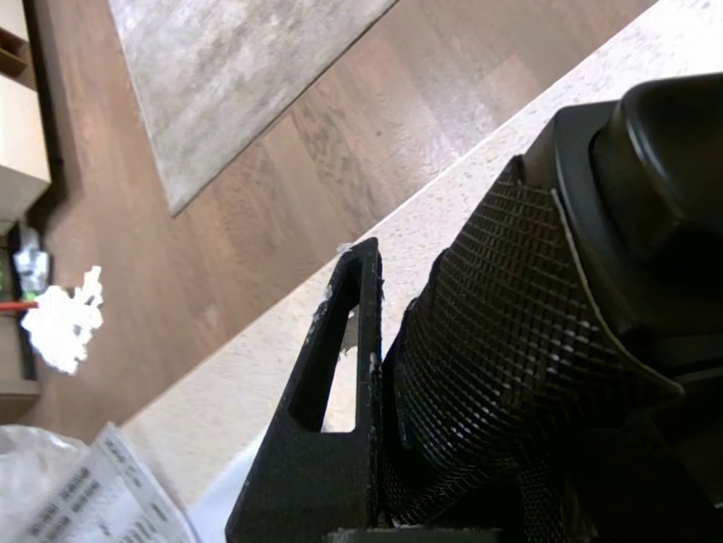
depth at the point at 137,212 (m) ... 2.18
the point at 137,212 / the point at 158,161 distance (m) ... 0.21
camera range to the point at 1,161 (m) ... 2.32
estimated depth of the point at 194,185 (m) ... 2.02
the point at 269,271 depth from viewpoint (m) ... 1.72
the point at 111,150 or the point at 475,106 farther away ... point at 111,150
